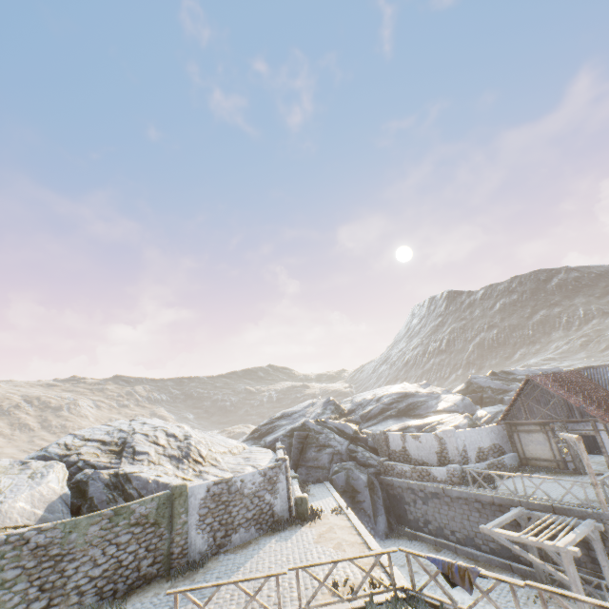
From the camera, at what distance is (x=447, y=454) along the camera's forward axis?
20.4 m

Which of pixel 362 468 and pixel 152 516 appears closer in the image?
pixel 152 516

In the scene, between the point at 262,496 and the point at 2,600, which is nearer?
the point at 2,600

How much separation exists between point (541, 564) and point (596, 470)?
35.4ft

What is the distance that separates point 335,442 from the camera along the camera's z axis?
84.9 feet

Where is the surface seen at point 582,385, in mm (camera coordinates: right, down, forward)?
(19195, 5611, 21000)

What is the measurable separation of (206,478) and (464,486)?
1595 cm

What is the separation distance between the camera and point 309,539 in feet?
46.3

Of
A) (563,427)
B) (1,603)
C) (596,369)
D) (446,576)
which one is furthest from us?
(596,369)

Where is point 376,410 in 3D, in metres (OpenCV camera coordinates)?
(8.28, 12.23, 35.09)

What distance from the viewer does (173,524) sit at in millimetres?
13008

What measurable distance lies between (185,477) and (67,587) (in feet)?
22.9

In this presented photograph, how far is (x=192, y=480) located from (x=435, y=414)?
25660mm

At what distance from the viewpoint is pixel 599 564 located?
42.2ft

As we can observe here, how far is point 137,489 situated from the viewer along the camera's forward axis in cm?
1473

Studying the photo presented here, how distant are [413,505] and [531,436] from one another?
925 centimetres

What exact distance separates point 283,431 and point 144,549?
20746mm

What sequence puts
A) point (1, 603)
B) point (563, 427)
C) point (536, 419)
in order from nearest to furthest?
point (1, 603) → point (563, 427) → point (536, 419)

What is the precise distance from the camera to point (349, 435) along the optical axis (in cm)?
2722

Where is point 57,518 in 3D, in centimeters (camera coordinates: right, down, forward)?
(-1071, 926, 1320)

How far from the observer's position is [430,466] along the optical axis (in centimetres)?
2145

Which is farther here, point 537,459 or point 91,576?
point 537,459

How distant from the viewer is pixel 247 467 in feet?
71.1
